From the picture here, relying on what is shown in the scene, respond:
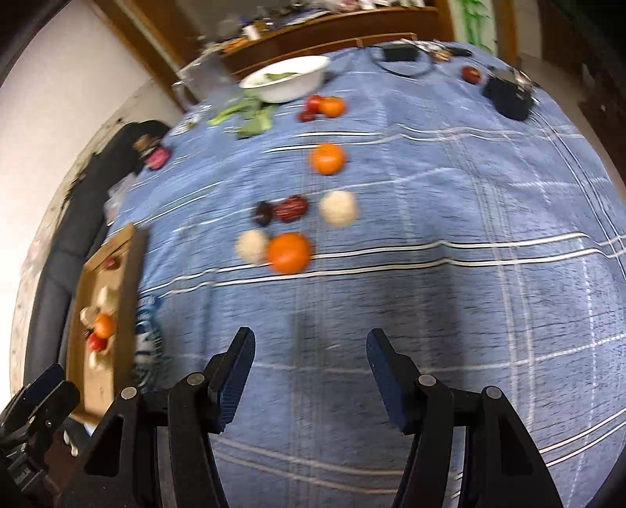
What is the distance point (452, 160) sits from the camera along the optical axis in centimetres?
18.0

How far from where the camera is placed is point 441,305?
0.140 m

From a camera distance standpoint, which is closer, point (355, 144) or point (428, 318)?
point (428, 318)

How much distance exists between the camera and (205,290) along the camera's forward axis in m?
0.221

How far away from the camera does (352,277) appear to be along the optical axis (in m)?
0.174

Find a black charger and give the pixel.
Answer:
[509,96]

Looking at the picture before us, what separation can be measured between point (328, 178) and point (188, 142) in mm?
396

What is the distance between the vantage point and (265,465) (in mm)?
132

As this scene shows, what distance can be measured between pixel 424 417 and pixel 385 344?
1.78 inches

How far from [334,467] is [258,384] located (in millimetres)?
84

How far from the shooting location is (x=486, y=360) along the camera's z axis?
0.113 meters

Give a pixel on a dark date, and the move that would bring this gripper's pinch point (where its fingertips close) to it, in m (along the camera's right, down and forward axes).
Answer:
[263, 213], offset (-0.044, -0.089, 0.088)

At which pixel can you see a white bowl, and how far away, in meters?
[288,80], 0.272 meters

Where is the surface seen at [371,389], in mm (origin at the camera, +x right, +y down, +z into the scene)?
(40, 76, 135)

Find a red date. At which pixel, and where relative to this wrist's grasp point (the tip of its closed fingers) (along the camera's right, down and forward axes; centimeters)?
(292,208), offset (-1.6, -9.0, 7.6)

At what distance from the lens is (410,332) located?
141mm

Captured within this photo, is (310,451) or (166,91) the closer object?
(310,451)

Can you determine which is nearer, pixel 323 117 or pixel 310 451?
pixel 310 451

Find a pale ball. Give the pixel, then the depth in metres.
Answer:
(339, 208), 0.184 metres

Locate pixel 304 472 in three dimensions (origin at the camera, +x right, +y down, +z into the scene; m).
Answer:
(-0.003, 0.139, 0.122)

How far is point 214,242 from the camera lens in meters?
0.244

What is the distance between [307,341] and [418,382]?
102 millimetres
